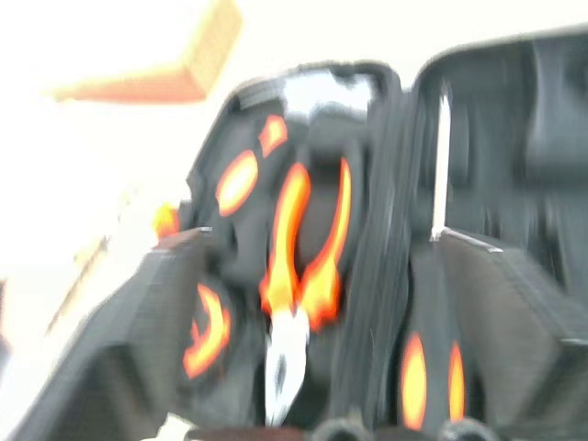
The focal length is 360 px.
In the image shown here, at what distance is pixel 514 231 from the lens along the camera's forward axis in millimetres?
167

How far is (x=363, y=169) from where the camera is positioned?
21.1cm

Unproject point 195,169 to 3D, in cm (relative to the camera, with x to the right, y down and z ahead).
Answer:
(-7.1, -3.9, 26.7)

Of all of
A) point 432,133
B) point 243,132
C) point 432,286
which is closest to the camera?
point 432,286

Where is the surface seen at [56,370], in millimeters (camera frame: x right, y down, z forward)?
(-35, 22, 53)

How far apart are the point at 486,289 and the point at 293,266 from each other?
133mm

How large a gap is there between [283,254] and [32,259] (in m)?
0.242

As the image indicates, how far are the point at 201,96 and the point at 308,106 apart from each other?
126 millimetres

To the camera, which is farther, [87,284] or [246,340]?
[87,284]

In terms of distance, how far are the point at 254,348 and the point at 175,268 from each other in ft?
0.424

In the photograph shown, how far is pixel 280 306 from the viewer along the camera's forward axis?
0.622 ft

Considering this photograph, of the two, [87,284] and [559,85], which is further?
[87,284]

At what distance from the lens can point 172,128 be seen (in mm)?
347

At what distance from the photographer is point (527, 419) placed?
6.2 cm

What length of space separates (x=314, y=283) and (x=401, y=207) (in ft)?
0.198

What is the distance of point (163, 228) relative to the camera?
0.847 ft

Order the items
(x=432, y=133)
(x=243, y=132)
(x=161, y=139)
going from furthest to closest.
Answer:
(x=161, y=139), (x=243, y=132), (x=432, y=133)

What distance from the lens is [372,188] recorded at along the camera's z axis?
0.652ft

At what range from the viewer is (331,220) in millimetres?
209

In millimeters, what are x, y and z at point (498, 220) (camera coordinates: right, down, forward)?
(100, -1, 172)

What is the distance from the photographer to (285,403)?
0.554 ft

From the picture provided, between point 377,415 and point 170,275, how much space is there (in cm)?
12.1

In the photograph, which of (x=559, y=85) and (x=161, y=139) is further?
(x=161, y=139)
